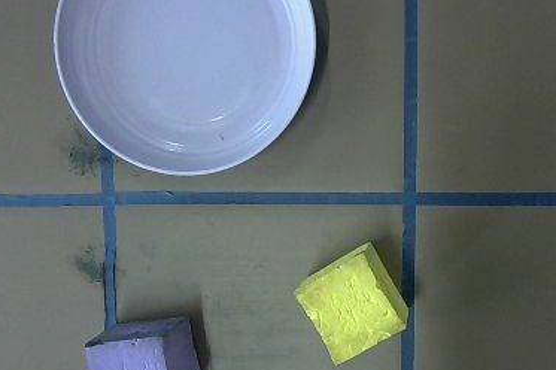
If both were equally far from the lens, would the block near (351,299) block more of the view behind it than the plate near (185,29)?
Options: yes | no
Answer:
no
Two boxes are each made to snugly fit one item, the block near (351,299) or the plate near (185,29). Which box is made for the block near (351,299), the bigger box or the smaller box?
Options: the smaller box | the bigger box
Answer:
the smaller box
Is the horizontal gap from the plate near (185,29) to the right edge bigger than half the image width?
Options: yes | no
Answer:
yes
